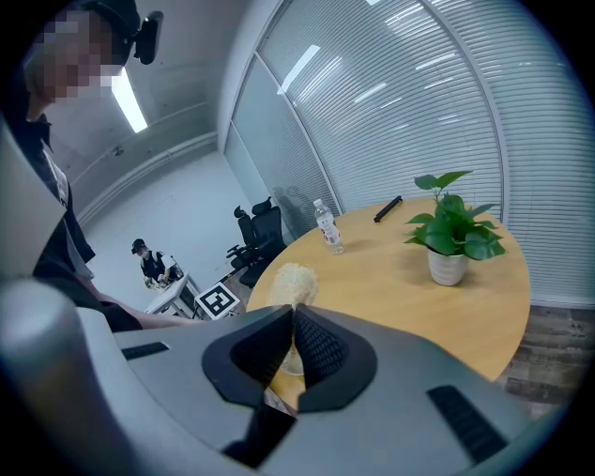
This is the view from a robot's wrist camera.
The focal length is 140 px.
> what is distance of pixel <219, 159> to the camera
274.1 centimetres
